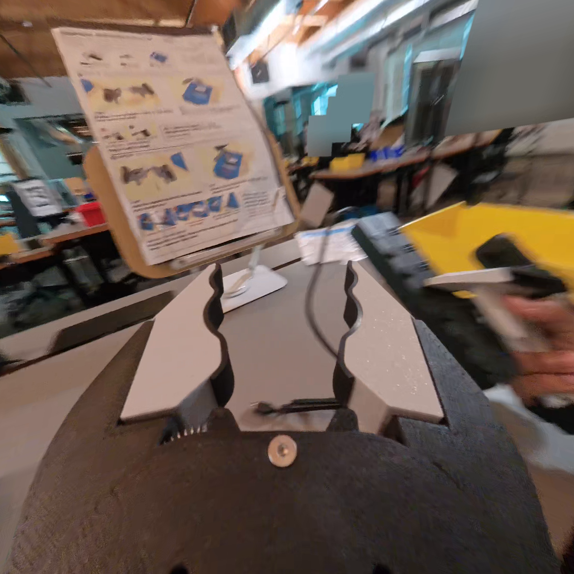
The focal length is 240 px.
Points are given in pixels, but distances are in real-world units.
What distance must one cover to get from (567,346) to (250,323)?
1.324ft

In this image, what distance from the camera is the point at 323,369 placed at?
1.129 feet

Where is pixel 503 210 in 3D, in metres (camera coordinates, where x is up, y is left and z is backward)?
(0.157, -0.443, -0.492)

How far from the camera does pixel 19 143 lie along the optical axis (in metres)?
4.976

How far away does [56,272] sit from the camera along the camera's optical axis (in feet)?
9.870

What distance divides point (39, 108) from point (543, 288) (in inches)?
315.21

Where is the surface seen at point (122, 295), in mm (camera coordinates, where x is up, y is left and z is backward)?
(-70, 1351, -1977)

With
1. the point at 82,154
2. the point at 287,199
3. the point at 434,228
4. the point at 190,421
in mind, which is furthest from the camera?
the point at 82,154

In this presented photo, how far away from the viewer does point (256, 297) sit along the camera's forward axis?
1.759ft

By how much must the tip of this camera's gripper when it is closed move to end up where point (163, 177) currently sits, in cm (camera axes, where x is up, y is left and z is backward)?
(17.3, 21.2, -25.9)

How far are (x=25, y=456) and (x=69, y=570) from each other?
420 mm

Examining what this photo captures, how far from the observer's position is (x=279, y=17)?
3459 millimetres

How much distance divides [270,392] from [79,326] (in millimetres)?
506

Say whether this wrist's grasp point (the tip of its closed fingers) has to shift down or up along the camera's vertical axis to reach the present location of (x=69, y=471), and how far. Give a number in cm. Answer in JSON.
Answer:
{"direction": "down", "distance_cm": 5.3}

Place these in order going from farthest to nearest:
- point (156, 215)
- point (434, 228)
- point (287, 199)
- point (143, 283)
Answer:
point (143, 283), point (434, 228), point (287, 199), point (156, 215)

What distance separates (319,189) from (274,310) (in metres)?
2.566

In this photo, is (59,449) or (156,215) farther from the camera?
(156,215)

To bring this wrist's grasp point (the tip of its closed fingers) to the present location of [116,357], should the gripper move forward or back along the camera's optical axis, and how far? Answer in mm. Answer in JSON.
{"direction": "back", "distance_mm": 77}

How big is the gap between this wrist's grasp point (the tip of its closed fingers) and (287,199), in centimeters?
39.3

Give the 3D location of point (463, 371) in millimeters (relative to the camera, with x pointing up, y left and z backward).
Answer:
(-25, -52, -72)

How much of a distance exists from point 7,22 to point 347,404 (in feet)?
22.216

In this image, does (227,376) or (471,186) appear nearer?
(227,376)

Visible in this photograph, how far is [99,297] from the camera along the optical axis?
1.888 metres

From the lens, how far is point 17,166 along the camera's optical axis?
14.764ft

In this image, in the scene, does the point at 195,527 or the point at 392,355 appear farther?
the point at 392,355

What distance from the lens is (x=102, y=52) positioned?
419 millimetres

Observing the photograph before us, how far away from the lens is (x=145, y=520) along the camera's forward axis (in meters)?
0.041
